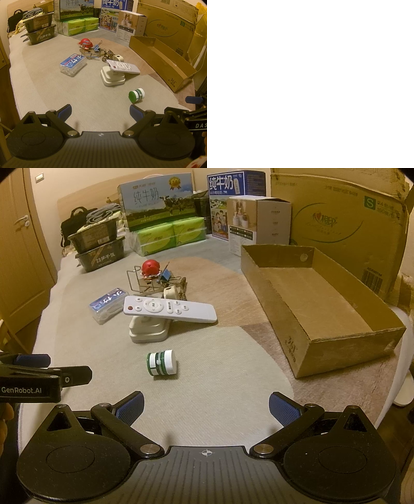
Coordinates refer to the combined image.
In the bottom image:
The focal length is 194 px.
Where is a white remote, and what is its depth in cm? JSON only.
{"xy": [168, 310], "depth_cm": 28.0}
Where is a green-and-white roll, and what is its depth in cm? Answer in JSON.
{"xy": [161, 362], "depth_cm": 23.0}
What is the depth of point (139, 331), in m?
0.285
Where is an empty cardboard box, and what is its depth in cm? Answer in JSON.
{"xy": [323, 302], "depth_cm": 33.3}
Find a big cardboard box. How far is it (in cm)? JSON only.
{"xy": [344, 219], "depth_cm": 28.5}
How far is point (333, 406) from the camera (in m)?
0.186
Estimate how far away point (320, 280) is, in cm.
39.5
